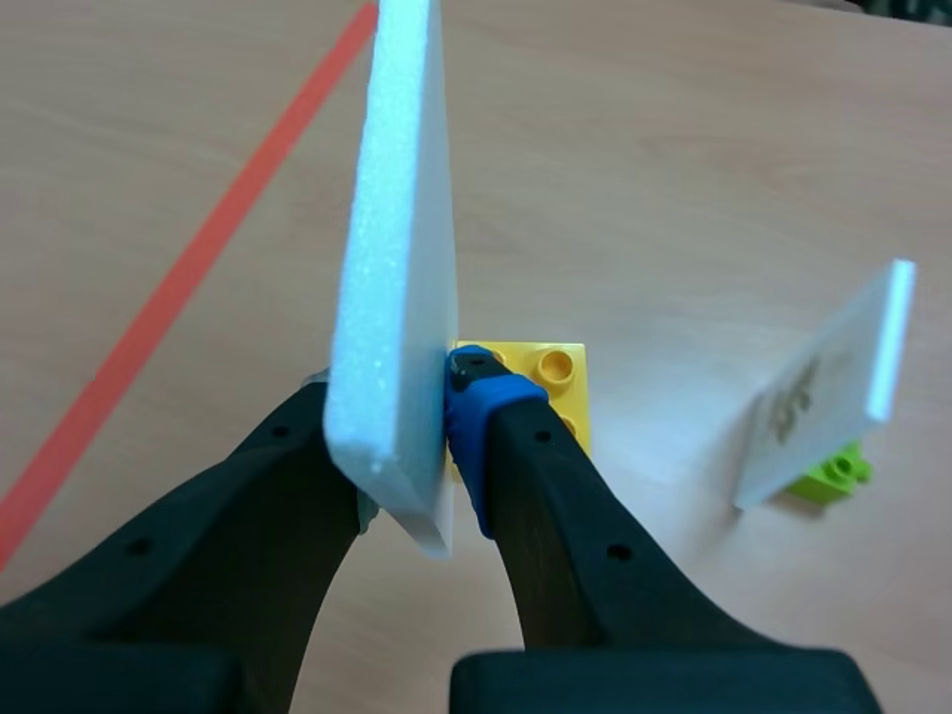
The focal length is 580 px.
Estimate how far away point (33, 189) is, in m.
0.347
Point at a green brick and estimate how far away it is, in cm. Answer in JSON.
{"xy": [835, 472], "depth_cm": 23.3}
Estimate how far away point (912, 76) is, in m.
0.399
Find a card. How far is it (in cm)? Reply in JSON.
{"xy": [397, 253], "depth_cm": 7.3}
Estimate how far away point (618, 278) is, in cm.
31.4
